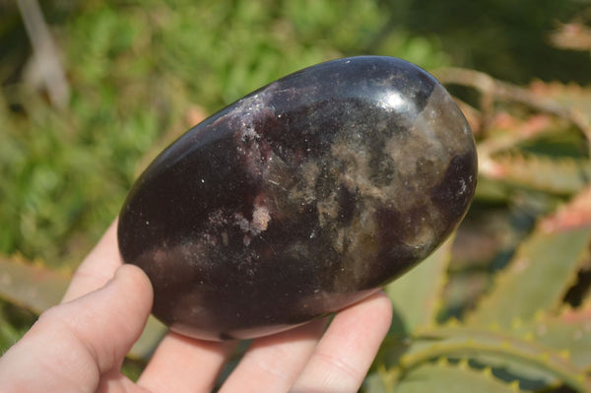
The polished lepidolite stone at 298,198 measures 67 mm across.
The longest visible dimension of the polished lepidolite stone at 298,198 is 103 mm.
